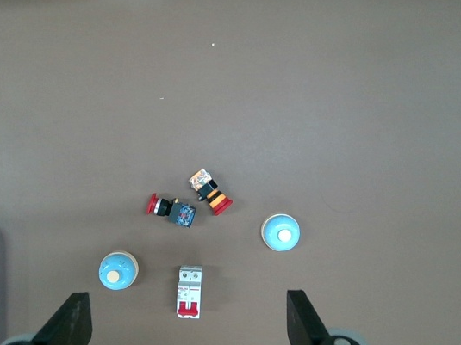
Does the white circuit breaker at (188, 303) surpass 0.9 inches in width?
Yes
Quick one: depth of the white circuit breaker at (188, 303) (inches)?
20
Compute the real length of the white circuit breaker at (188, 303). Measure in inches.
3
